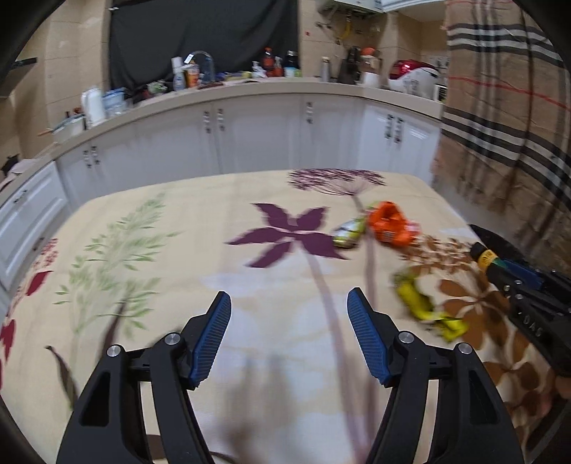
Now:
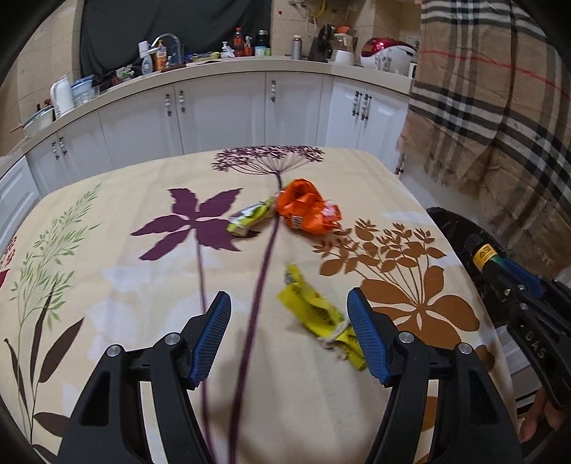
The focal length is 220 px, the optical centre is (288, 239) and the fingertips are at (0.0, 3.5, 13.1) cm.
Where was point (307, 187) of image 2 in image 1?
[395, 208]
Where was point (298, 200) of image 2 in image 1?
[391, 218]
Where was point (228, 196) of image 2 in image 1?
[316, 213]
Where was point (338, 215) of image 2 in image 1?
[418, 231]
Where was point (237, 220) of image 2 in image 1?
[345, 233]
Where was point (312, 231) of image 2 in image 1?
[400, 243]
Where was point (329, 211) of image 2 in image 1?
[413, 228]
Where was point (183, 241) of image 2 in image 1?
[289, 250]
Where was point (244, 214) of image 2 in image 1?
[347, 229]
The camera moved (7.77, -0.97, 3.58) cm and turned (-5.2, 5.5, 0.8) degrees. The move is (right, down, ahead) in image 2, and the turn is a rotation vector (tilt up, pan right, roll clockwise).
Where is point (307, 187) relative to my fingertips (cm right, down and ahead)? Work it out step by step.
Same point in image 1: (395, 208)
Lens distortion: too large to triangulate
Depth ~ 19.3 cm
Right of the camera ~ 1.6 cm
Down from the camera ~ -4.7 cm
From the fingertips = (right, down, depth) - fingertips = (1.6, -4.7, 19.3) - (0.0, 3.5, 13.1) = (1.6, -8.2, 6.2) cm
Between the fingers? no
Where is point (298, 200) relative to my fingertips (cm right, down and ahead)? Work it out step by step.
Same point in image 1: (391, 218)
Lens distortion: too large to triangulate
Depth ~ 18.2 cm
Right of the camera = (x - centre x) * depth / focal length = (298 - 288) * 18.2 / 220 = 0.8 cm
Down from the camera = (y - centre y) * depth / focal length = (200 - 239) * 18.2 / 220 = -3.2 cm
From the fingertips = (right, down, depth) - fingertips = (0.8, -3.2, 18.2) - (0.0, 3.5, 13.1) = (0.8, -6.7, 5.1) cm
Between the fingers? no
